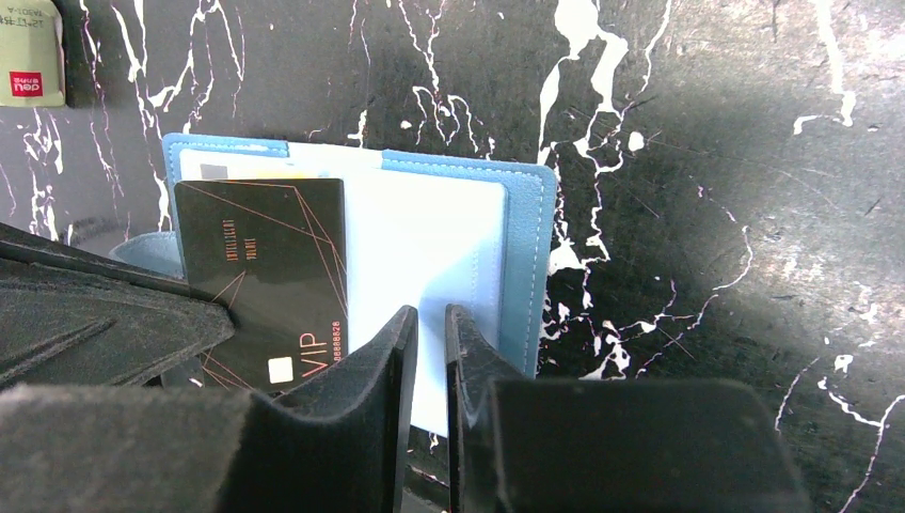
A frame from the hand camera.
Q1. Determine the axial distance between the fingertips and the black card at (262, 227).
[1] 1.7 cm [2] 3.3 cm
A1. [2] 3.3 cm

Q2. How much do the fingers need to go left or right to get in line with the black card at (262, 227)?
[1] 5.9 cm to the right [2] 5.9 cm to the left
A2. [2] 5.9 cm to the left

